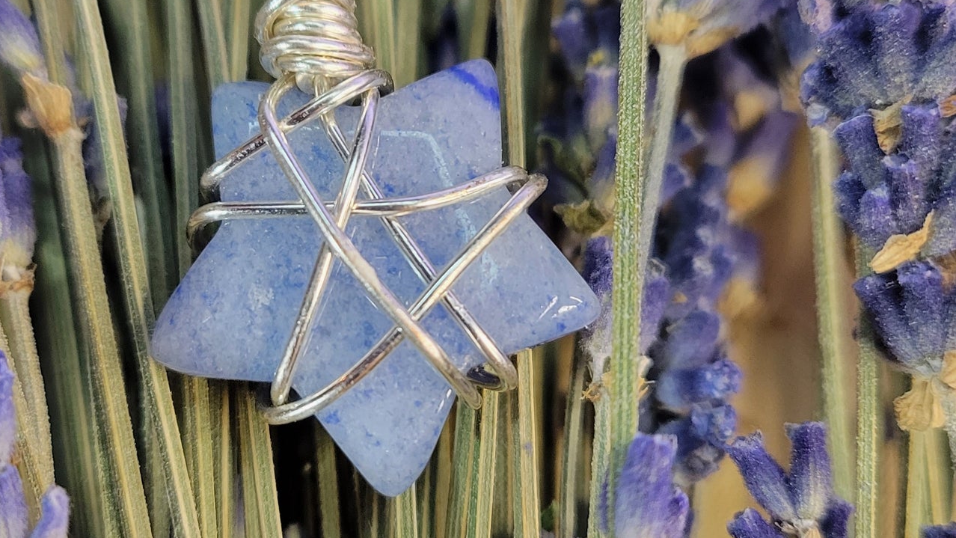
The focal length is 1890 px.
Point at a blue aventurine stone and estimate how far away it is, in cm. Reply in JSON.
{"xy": [348, 325], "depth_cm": 12.8}
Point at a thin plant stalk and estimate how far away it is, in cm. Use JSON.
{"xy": [108, 138], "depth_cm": 12.8}
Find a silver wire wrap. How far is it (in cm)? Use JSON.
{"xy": [337, 81], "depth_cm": 13.0}
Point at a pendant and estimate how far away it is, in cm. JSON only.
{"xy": [360, 221], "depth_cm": 12.8}
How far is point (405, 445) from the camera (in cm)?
12.6
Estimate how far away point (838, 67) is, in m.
0.124
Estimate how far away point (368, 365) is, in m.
0.125
